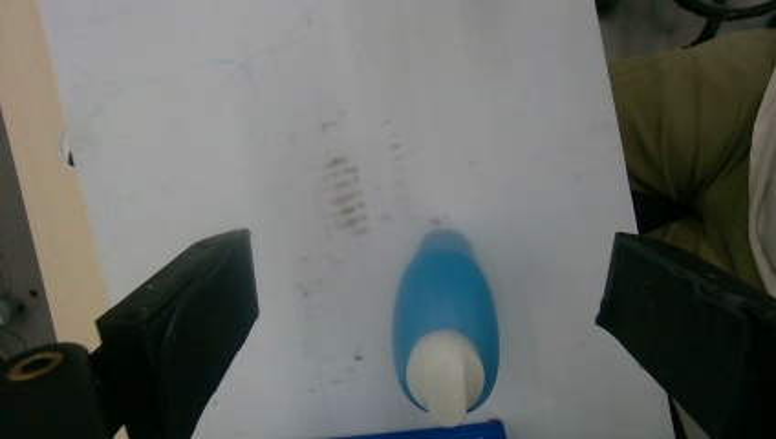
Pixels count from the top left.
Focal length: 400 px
the white cap near (x=445, y=372) grasp width: 3.2 cm
more distant of the blue bottle near (x=445, y=324) / the white cap near (x=445, y=372): The blue bottle
the white cap near (x=445, y=372) / the blue bottle near (x=445, y=324) distance: 2.9 cm
